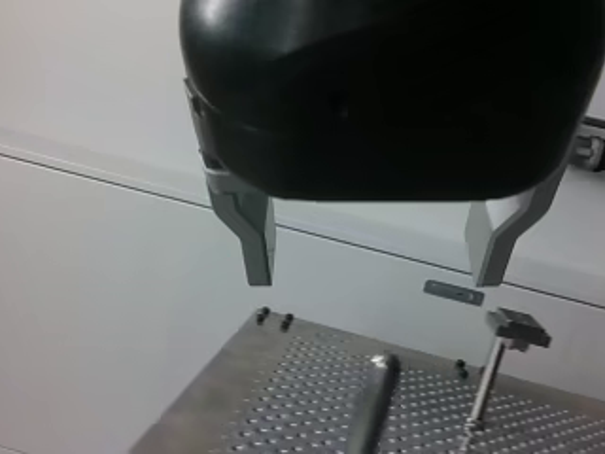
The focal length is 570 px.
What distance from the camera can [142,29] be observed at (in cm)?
140.8

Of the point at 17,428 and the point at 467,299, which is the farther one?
the point at 17,428

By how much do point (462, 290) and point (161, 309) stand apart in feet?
2.043

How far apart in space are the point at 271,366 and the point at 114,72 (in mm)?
1107

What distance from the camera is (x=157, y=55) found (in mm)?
1409

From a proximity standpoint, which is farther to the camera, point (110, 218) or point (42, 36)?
point (42, 36)

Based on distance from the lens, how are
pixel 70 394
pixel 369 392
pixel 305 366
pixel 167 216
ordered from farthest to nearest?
pixel 70 394 → pixel 167 216 → pixel 305 366 → pixel 369 392

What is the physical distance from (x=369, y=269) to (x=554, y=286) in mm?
368

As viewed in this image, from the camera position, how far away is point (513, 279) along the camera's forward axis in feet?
3.663

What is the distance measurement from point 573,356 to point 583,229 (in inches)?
13.57

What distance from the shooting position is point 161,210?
1.188m

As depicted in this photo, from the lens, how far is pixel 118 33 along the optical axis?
4.665ft

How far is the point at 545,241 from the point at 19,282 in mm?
1178

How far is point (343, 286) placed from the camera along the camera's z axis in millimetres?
1150

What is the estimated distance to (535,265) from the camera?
1.281m

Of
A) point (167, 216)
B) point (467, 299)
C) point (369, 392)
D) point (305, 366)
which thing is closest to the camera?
point (369, 392)

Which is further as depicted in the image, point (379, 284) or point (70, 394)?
point (70, 394)

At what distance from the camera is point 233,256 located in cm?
117.7

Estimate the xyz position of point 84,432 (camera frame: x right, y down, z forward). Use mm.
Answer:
(-488, 460, 1305)

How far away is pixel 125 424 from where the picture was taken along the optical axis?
1.285m

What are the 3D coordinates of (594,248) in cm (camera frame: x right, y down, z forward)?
(67.5, 5.0, 129.9)

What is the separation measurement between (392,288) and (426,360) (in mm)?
477

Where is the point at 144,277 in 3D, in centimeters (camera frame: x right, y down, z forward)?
(-33.0, 10.5, 122.0)
